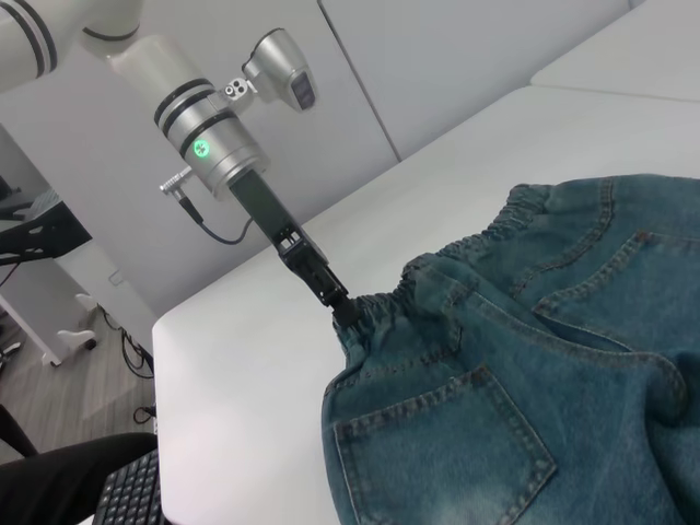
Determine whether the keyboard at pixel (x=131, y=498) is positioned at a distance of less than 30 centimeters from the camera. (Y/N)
N
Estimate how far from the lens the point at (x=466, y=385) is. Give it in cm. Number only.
44.9
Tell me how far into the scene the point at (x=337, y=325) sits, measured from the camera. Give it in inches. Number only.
22.4
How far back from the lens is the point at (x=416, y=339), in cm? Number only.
52.2
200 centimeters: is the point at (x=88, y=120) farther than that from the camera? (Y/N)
N
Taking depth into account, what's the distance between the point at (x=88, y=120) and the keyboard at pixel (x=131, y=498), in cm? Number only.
42.7
